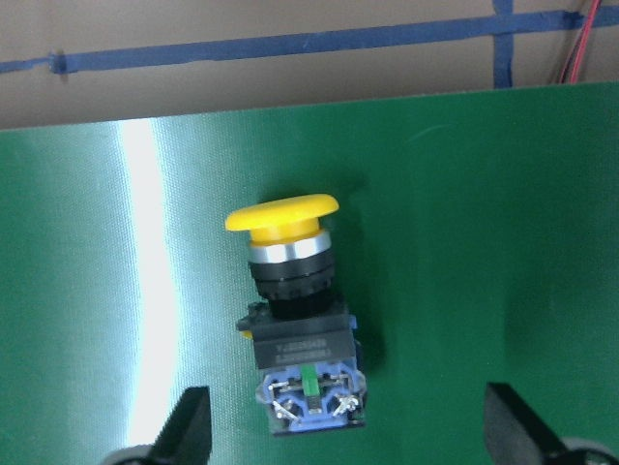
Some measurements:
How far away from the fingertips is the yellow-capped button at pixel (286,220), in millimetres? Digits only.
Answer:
66
